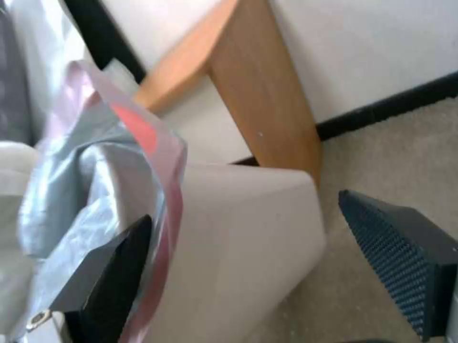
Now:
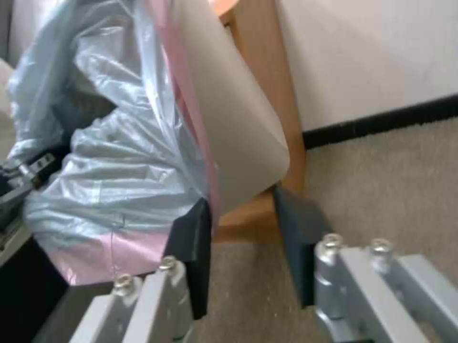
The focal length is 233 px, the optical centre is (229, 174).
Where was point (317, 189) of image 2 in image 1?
[334, 188]
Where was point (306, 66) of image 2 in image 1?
[310, 58]
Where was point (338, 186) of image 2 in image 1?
[357, 183]
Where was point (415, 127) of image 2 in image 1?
[446, 102]
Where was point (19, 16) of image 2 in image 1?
[31, 84]
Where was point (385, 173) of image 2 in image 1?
[409, 163]
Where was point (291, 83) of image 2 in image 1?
[296, 80]
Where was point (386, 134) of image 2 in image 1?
[410, 114]
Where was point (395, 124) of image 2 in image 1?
[420, 102]
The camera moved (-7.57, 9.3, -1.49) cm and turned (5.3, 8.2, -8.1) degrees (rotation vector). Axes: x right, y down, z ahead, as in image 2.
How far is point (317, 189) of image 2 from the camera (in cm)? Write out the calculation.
In image 1: (334, 188)
Lens distortion: small
Corrected for the turn = (334, 188) rotated by (-5.3, -8.2, 8.1) degrees = (293, 220)
Parallax in y = 220 − 189 = 31 px
Pixels from centre = 220 − 174 = 46 px
Depth = (focal length × move down − pixels from centre × move ahead) ÷ parallax = (233 × 9.3 − 46 × (-1.49)) ÷ 31 = (2166.9 − (-68.54)) ÷ 31 = 2235.44 ÷ 31 = 72.1 cm
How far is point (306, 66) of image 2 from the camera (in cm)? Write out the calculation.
In image 1: (310, 58)
Lens distortion: small, but non-square pixels can throw off triangulation
Depth by eye ≈ 69.6 cm
